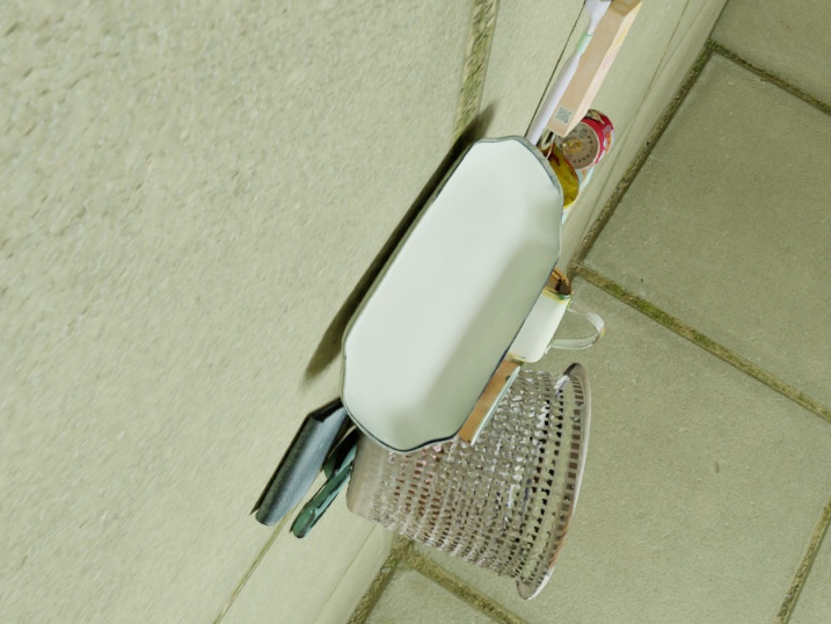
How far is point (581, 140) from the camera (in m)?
1.262
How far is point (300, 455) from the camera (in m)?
0.893
